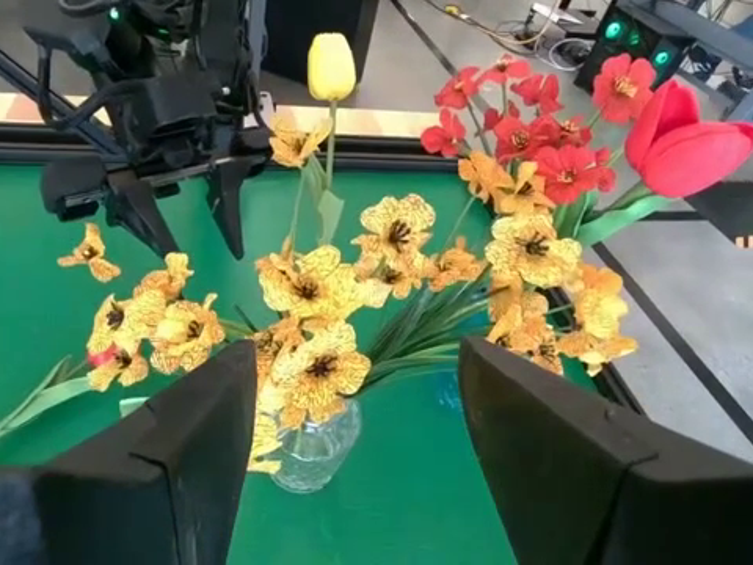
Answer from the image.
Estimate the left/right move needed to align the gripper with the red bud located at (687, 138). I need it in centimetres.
17.1 cm to the right, approximately.
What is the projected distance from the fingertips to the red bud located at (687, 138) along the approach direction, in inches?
Around 5.9 in to go.
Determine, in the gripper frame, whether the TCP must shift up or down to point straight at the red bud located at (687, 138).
It's up.
